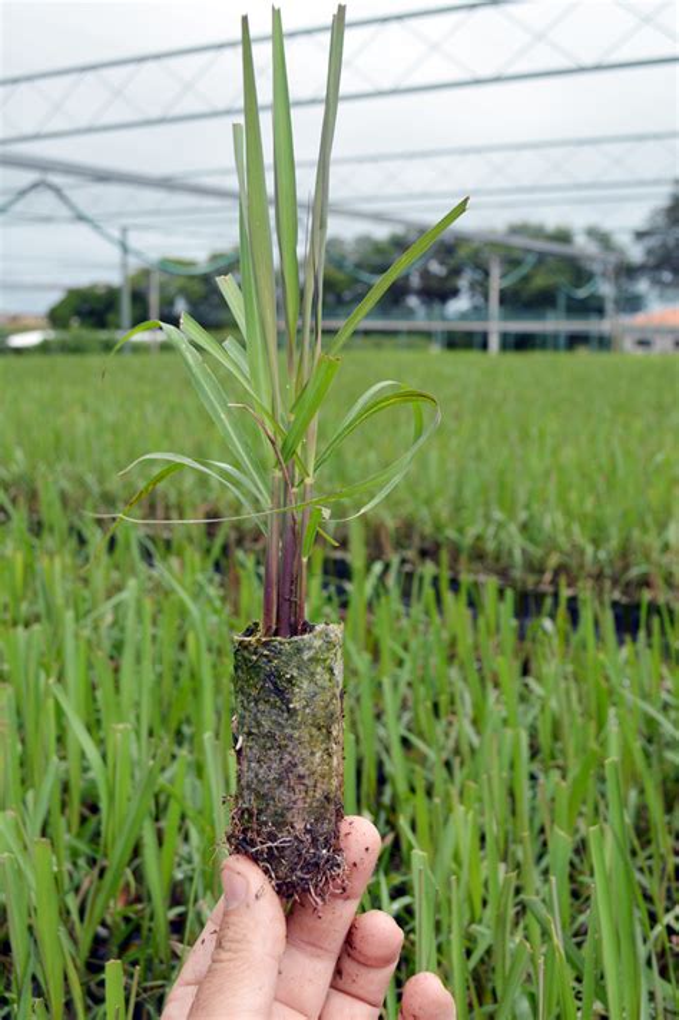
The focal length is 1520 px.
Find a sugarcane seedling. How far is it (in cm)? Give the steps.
Position in the image: (285, 479)
Endpoints: (278, 13), (292, 894)
Apparent size = sqrt((292 - 278)^2 + (894 - 13)^2) = 881 px
Physical size: about 20.0 cm
Distance from the camera = focal length * physical size / apparent size = 1520 * 20.0 / 881 = 34.5 cm
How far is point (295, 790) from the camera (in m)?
0.34
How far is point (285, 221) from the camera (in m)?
0.34
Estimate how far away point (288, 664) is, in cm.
33.8
